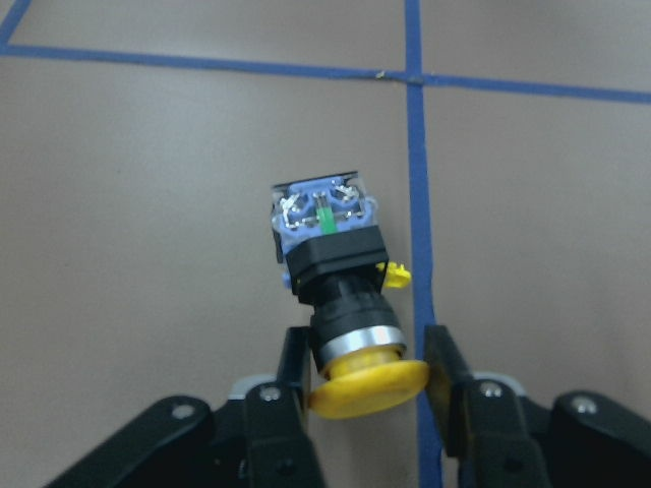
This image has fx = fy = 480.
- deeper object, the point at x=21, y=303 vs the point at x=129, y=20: point at x=129, y=20
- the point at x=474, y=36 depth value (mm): 290
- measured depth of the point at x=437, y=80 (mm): 271
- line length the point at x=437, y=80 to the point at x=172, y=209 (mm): 162
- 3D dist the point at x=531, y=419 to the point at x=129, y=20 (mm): 305
